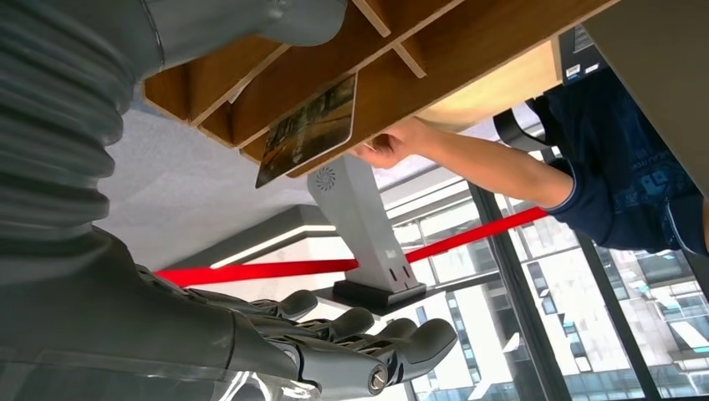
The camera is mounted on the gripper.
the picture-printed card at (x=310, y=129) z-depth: 152 mm
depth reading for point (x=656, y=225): 628 mm
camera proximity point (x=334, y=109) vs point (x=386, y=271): point (x=334, y=109)
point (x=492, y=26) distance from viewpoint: 143 mm
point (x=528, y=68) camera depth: 455 mm
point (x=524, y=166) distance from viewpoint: 560 mm
